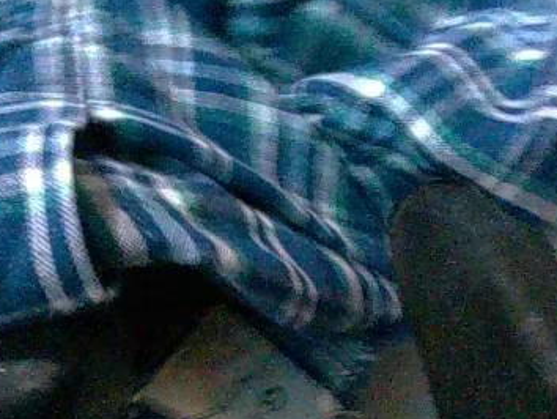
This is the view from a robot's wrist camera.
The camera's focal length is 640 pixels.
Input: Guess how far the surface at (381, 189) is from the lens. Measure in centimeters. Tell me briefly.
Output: 10.7 cm.
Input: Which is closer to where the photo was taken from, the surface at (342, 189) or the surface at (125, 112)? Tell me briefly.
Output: The surface at (125, 112) is closest.
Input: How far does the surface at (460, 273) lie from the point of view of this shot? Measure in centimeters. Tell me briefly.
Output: 7.9 cm.
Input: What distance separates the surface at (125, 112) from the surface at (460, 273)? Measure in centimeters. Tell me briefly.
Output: My estimate is 4.5 cm.
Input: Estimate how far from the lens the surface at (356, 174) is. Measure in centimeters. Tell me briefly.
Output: Depth: 10.8 cm.
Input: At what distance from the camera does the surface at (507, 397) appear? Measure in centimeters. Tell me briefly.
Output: Maybe 6.8 cm.
